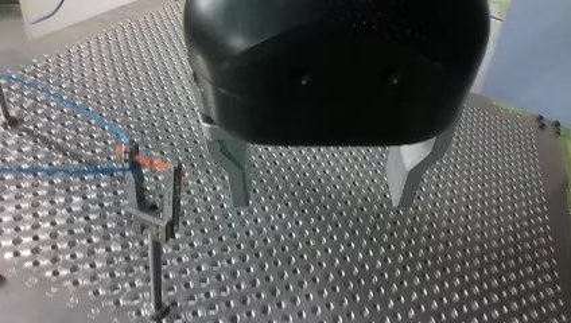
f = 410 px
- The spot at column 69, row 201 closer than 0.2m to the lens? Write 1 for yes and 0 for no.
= 0
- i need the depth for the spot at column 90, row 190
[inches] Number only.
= 16.4
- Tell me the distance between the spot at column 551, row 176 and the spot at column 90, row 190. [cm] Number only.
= 61.8
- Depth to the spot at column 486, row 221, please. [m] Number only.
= 0.501
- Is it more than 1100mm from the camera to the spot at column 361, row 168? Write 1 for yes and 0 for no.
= 0
